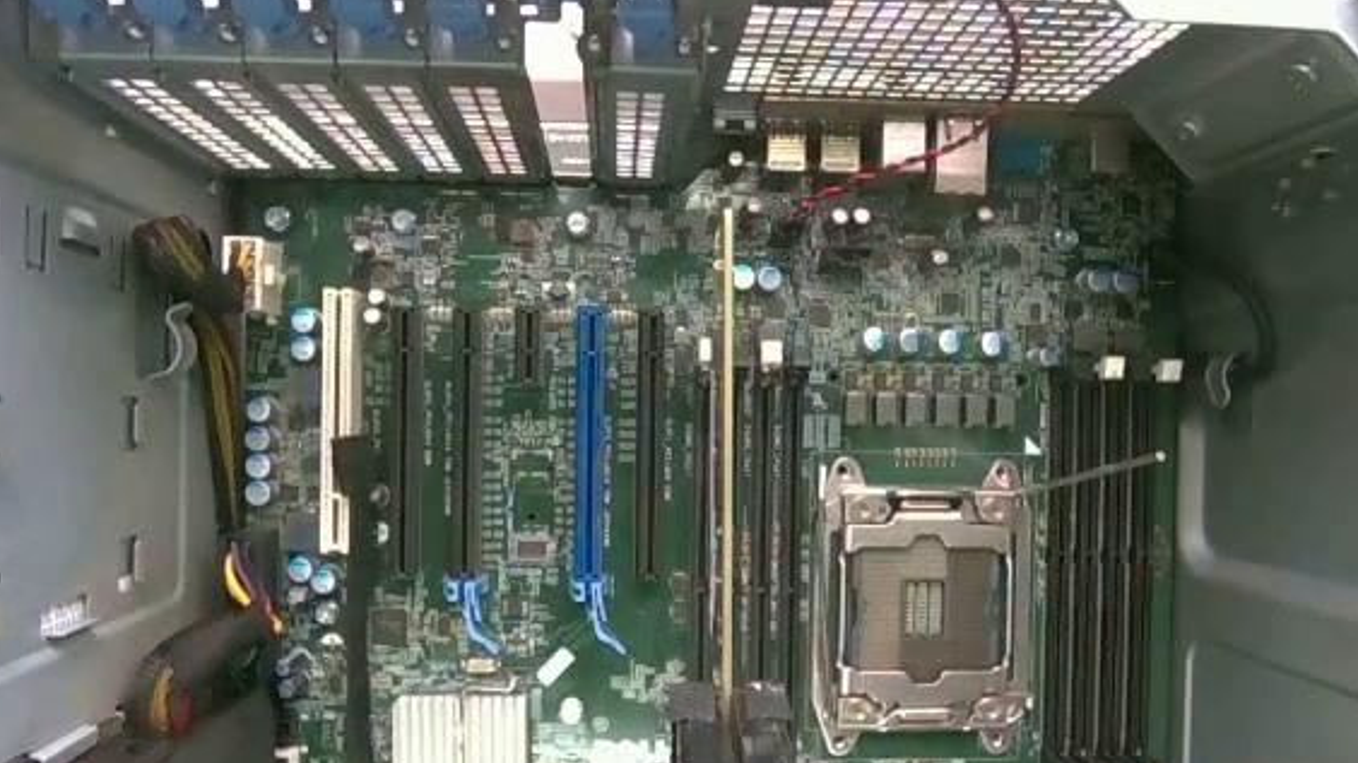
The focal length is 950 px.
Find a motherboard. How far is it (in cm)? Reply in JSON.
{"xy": [901, 355], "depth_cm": 32.7}
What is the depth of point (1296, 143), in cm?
24.2
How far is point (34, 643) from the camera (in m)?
0.21
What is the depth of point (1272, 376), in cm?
29.3
